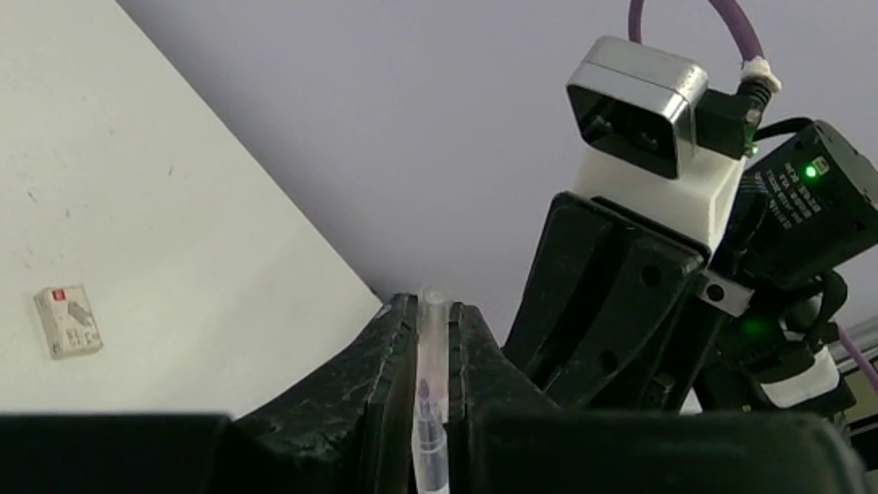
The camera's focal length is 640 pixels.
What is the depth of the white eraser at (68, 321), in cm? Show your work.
Physical size ≈ 5.4 cm
Edge pixels: (58, 288), (78, 354)
Apparent size = √((78 - 58)² + (354 - 288)²) = 69 px
Depth = focal length · physical size / apparent size = 640 · 5.4 / 69 = 50.1 cm
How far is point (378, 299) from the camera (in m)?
0.835
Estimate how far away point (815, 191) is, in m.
0.253
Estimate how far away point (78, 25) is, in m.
0.650
